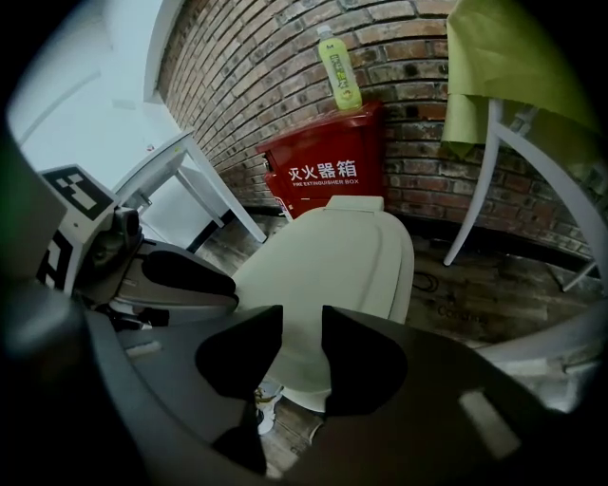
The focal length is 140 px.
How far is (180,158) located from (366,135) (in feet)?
2.956

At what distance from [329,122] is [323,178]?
156 millimetres

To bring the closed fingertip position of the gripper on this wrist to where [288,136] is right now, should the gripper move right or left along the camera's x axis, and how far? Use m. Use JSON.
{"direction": "left", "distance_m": 0.035}

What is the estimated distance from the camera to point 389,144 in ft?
1.227

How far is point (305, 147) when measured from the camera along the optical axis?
1.102 ft

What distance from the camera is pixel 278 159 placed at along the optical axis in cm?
41.4

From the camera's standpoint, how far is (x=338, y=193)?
1.322 feet

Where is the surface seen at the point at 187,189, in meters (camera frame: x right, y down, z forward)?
(-1.036, -0.428, 1.031)

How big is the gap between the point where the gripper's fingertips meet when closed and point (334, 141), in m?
0.335

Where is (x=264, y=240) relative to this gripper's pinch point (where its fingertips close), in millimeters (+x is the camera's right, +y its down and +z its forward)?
(-266, -32, 852)

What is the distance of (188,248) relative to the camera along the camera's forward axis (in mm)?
1230

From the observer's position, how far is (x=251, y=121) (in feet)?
1.775

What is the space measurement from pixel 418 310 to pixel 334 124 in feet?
2.015

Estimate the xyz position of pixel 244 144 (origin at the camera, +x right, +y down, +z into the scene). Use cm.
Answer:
(-33.2, -51.7, 68.3)

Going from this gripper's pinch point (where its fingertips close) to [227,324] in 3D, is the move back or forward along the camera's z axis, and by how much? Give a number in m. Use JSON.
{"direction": "back", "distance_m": 0.051}

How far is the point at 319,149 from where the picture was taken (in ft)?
1.056

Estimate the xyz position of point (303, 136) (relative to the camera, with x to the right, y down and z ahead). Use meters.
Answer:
(-0.002, -0.245, 0.305)

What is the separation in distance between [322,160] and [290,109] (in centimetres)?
31.2

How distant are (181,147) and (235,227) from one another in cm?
87.1

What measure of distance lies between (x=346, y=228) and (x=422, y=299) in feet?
1.565

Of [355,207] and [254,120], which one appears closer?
[355,207]

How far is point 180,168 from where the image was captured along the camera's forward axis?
0.930m

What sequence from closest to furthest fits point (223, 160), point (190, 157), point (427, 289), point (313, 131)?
point (313, 131) < point (427, 289) < point (190, 157) < point (223, 160)

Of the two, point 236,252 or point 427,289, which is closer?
point 427,289

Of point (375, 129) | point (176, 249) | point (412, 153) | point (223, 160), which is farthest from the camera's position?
point (223, 160)

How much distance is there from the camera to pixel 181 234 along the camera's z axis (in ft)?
3.792

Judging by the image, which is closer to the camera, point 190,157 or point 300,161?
point 300,161
